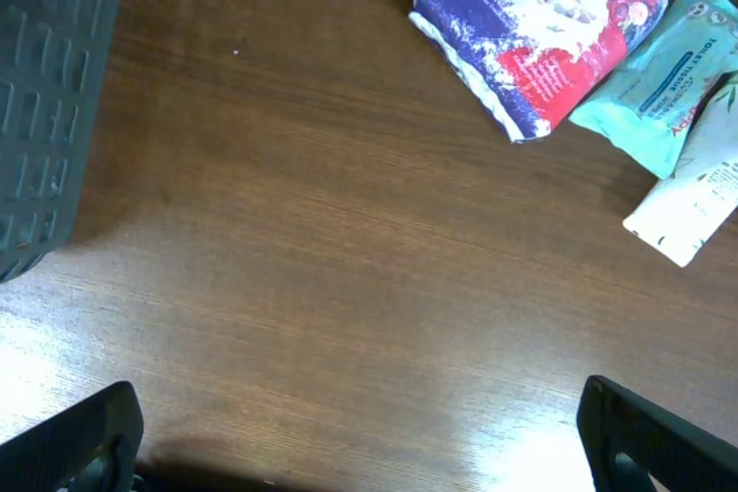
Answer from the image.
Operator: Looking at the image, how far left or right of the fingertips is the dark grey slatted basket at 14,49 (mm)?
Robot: 180 mm left
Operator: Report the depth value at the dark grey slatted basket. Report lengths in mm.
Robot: about 227 mm
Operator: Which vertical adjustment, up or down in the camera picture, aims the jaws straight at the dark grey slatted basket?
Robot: up
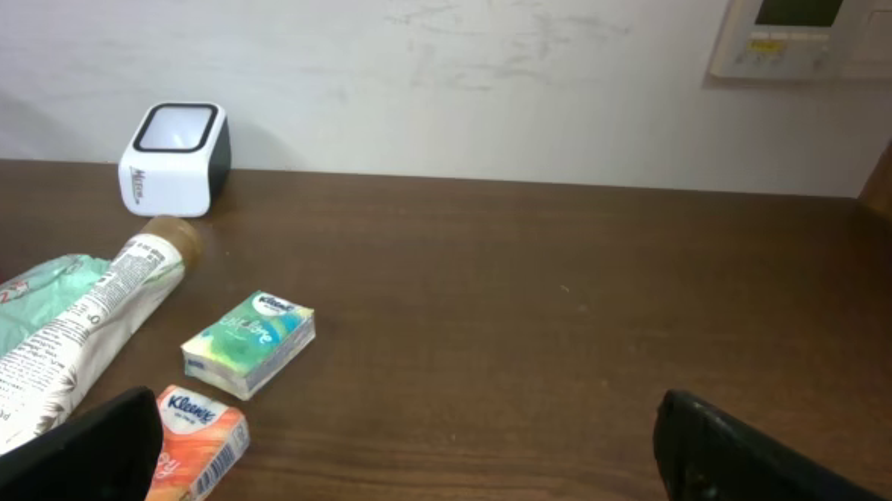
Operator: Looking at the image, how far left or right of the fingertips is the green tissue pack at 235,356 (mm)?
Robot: 104 mm left
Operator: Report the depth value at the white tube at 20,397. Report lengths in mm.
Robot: about 265 mm
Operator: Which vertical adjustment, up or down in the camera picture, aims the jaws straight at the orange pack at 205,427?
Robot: down
